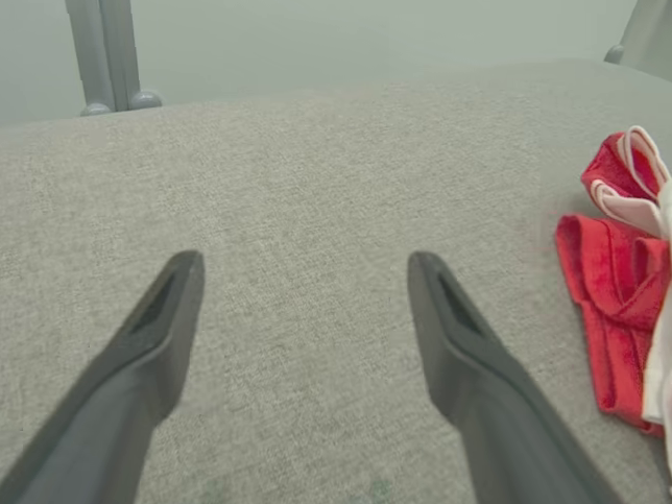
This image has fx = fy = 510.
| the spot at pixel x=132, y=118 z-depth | 13.4 in |
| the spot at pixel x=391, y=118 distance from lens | 14.2 in |
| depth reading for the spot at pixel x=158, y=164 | 10.9 in |
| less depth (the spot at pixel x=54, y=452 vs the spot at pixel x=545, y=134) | the spot at pixel x=54, y=452 |
